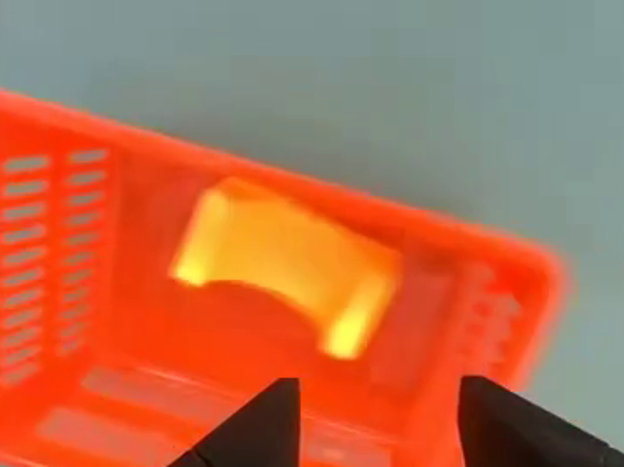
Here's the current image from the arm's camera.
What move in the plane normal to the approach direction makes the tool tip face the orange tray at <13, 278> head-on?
110 mm left, 5 mm up
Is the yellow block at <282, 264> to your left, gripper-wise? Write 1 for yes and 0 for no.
1
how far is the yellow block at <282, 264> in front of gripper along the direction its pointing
79 mm
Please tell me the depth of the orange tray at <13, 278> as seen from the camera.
172 mm
